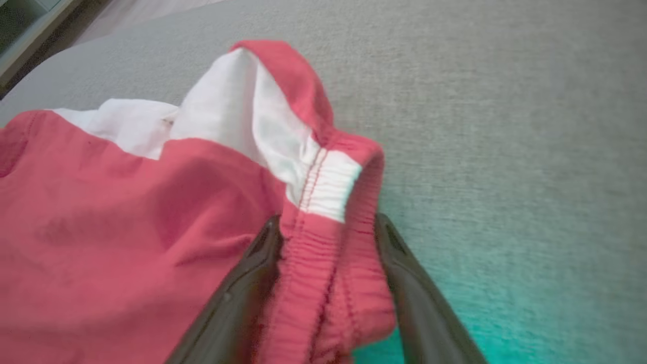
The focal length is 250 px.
- range to pixel (384, 201) (inches): 3.9
- range to pixel (391, 72) (inches): 5.0
- range to pixel (531, 81) (inches): 4.2
- range to pixel (81, 51) (inches): 12.0
- range to pixel (271, 21) (inches): 7.4
- range to pixel (450, 74) (inches): 4.6
